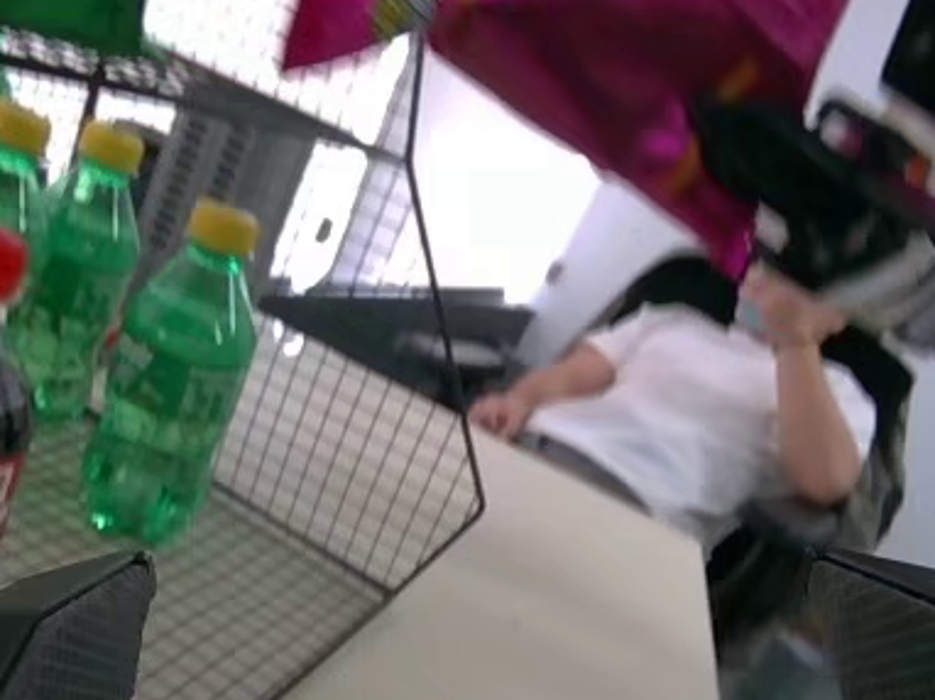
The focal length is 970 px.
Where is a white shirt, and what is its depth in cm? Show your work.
Location: (681, 427)
Opposite edges: (607, 359), (789, 483)
Apparent size = √((789 − 607)² + (483 − 359)²) = 220 px
Physical size ≈ 33.3 cm
Depth = focal length × physical size ÷ apparent size = 970 × 33.3 ÷ 220 = 146.8 cm
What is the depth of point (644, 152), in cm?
37.5
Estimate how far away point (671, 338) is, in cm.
147.6
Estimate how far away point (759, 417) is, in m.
1.385
